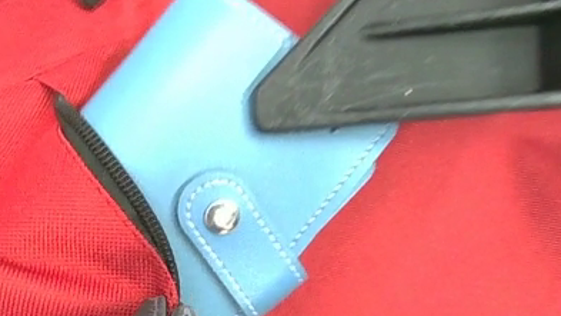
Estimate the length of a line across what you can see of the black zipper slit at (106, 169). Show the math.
Actual size ≈ 5.8 cm
Endpoints: (54, 98), (174, 260)
Size in pixels = √((174 - 54)² + (260 - 98)²) = 202 px
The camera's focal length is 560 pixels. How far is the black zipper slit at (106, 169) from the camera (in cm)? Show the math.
Distance = focal length × actual size / size in pixels = 560 × 5.8 / 202 = 16.1 cm
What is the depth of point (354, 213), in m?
0.207
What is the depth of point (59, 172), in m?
0.157
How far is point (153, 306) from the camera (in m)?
0.137
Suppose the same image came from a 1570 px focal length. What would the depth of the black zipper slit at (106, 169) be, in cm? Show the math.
Distance = focal length × actual size / size in pixels = 1570 × 5.8 / 202 = 45.1 cm
